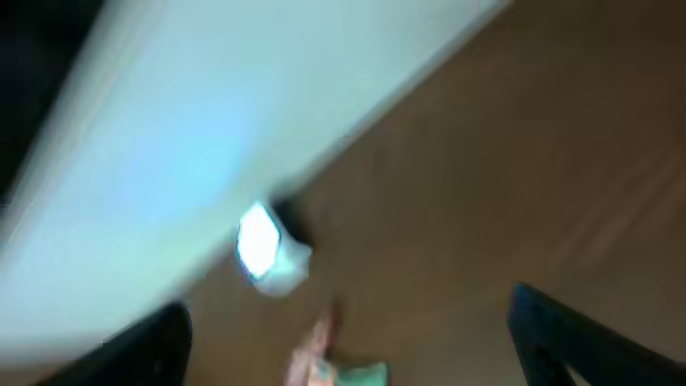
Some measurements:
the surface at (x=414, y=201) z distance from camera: 0.515 m
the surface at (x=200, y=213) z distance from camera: 0.661 m
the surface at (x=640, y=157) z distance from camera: 0.358 m
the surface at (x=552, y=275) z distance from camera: 0.385 m
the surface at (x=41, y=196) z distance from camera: 0.513 m
